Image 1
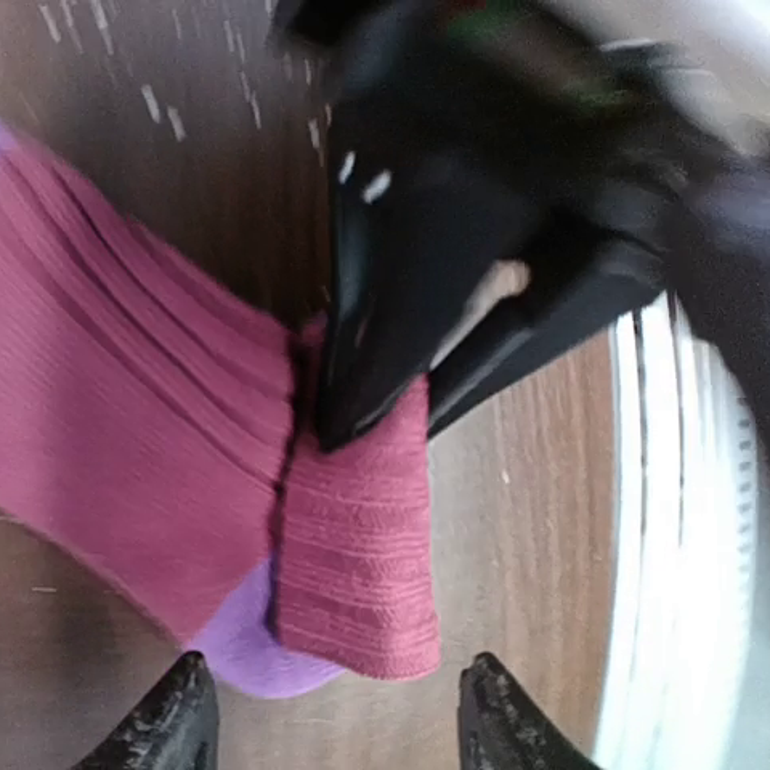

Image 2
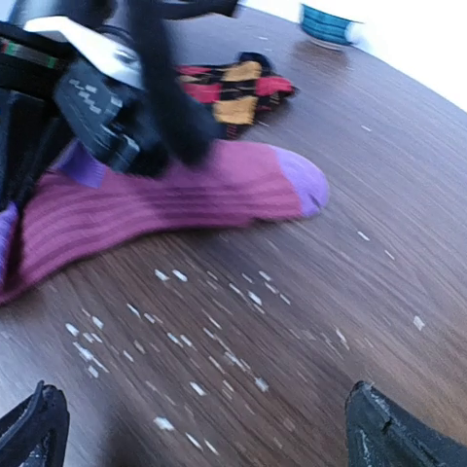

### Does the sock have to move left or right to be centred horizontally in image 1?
right

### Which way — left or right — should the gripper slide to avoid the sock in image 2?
right

